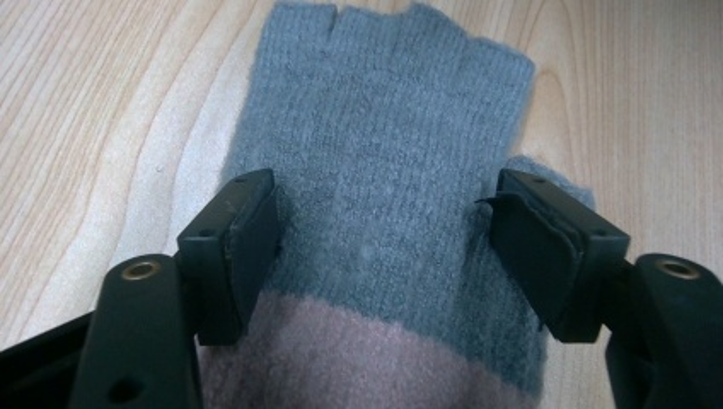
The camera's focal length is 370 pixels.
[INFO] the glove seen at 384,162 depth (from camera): 95 millimeters
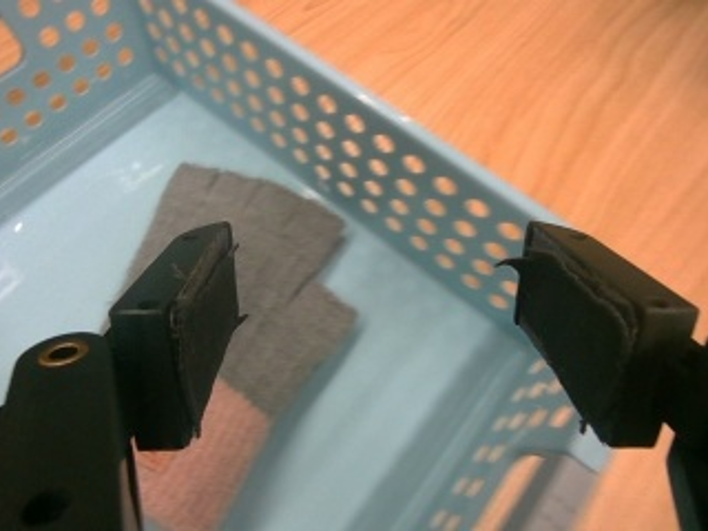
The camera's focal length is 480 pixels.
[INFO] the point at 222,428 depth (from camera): 176 millimeters
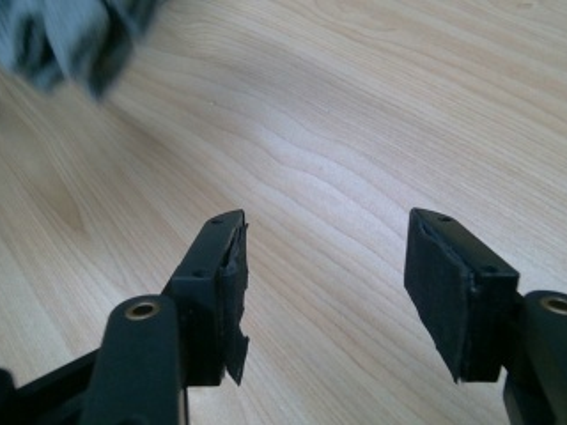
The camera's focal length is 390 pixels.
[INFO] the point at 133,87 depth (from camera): 280 millimeters
